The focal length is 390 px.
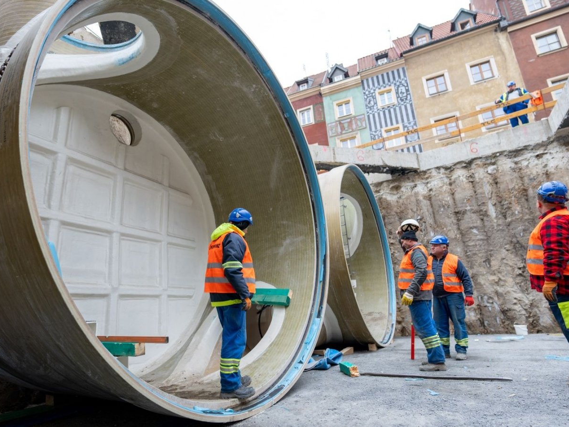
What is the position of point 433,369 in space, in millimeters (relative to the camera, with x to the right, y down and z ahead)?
(1505, 1591, 4115)

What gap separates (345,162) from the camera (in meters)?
8.57

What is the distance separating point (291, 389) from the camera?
11.6 feet

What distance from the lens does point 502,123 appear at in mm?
18789

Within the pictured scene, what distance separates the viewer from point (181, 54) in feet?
12.5

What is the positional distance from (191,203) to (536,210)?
6.79 metres

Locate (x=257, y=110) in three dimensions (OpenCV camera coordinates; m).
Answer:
(-0.31, -1.16, 4.36)

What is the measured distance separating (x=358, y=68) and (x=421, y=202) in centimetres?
1864

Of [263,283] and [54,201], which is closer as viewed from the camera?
[54,201]

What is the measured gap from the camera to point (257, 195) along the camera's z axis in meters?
4.78

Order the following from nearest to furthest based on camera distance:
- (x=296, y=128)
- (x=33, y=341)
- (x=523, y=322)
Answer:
(x=33, y=341), (x=296, y=128), (x=523, y=322)

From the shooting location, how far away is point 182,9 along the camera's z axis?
3.30 meters

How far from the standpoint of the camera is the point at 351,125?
74.3ft

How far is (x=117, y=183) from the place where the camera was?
4.12 meters

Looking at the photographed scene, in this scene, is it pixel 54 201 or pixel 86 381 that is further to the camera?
pixel 54 201

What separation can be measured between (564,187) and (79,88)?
456 centimetres

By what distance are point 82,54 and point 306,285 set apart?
11.1 ft

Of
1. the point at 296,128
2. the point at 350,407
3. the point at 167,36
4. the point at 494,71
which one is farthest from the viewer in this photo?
the point at 494,71

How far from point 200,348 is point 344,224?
414cm

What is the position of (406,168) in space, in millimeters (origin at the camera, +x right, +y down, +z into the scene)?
(2789, -1040, 9281)

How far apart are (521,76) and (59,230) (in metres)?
21.5

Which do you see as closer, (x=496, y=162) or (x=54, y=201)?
(x=54, y=201)

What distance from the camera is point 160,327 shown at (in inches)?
168
